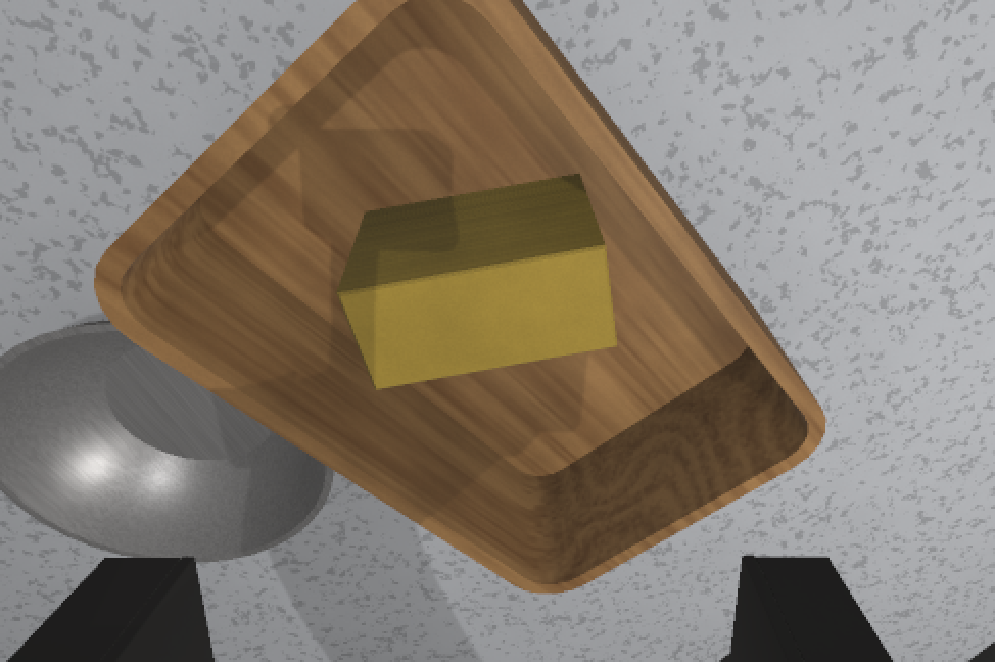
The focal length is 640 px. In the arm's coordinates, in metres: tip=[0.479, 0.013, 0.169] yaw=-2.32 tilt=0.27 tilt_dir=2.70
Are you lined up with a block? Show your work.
Block: pixel (479, 282)
Going straight down, the gripper lands at: (475, 290)
Error right in the image ≈ 0.001 m
Error up in the image ≈ 0.002 m
Image right, in the arm's axes = (cos(yaw), sin(yaw)) = (cos(-2.32), sin(-2.32)) = (-0.681, -0.732)
Image up, in the arm's axes = (-sin(yaw), cos(yaw)) = (0.732, -0.681)
Move = error right × image right + error up × image up = 0.001 × (-0.681, -0.732) + 0.002 × (0.732, -0.681) = (0.001, -0.002) m
Target = tip + move = (0.479, 0.013) + (0.001, -0.002) = (0.480, 0.011) m
Length of the move = √(0.001² + (-0.002)²) = 0.002 m
Lined up (within 0.02 m)? 0.002 < 0.02, so yes
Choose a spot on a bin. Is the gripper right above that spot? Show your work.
Bin: pixel (487, 440)
Going straight down, the gripper lands at: (475, 290)
Error right in the image ≈ -0.001 m
Error up in the image ≈ -0.114 m
Image right, in the arm's axes = (cos(yaw), sin(yaw)) = (cos(-2.32), sin(-2.32)) = (-0.681, -0.732)
Image up, in the arm's axes = (-sin(yaw), cos(yaw)) = (0.732, -0.681)
Move = error right × image right + error up × image up = -0.001 × (-0.681, -0.732) + (-0.114) × (0.732, -0.681) = (-0.083, 0.078) m
Target = tip + move = (0.479, 0.013) + (-0.083, 0.078) = (0.396, 0.091) m
Length of the move = √((-0.083)² + 0.078²) = 0.114 m
Lined up (within 0.02 m)? 0.114 ≥ 0.02, so no
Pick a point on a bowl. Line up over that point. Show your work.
Bowl: pixel (135, 452)
Going straight down, the gripper lands at: (475, 290)
Error right in the image ≈ -0.147 m
Error up in the image ≈ -0.105 m
Image right, in the arm's axes = (cos(yaw), sin(yaw)) = (cos(-2.32), sin(-2.32)) = (-0.681, -0.732)
Image up, in the arm's axes = (-sin(yaw), cos(yaw)) = (0.732, -0.681)
Move = error right × image right + error up × image up = -0.147 × (-0.681, -0.732) + (-0.105) × (0.732, -0.681) = (0.023, 0.179) m
Target = tip + move = (0.479, 0.013) + (0.023, 0.179) = (0.502, 0.192) m
Length of the move = √(0.023² + 0.179²) = 0.180 m
Lined up before moving (within 0.02 m)? 0.180 ≥ 0.02, so no
